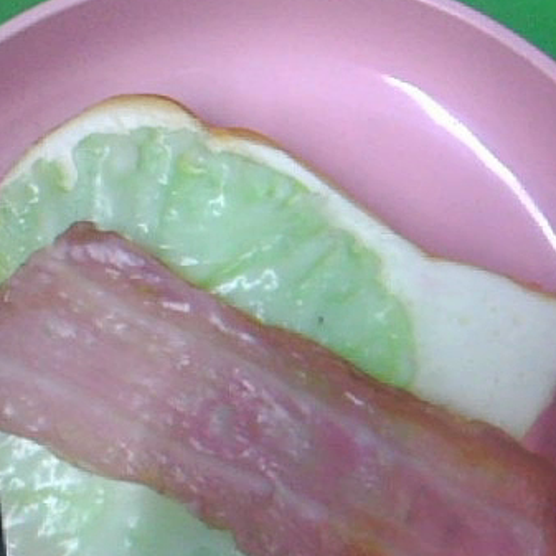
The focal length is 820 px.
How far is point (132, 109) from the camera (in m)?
0.19
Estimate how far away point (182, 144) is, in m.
0.19
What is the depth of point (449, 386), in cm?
17.8
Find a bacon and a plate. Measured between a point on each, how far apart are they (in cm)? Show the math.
Bacon: at (390, 502), depth: about 16.9 cm
Plate: at (414, 101), depth: about 20.1 cm
Offset in the image plane: about 9.1 cm
Depth offset = 20.1 - 16.9 = 3.2 cm
Straight-line distance = sqrt(offset in the image plane^2 + depth offset^2) = sqrt(9.1^2 + 3.2^2) = 9.6 cm
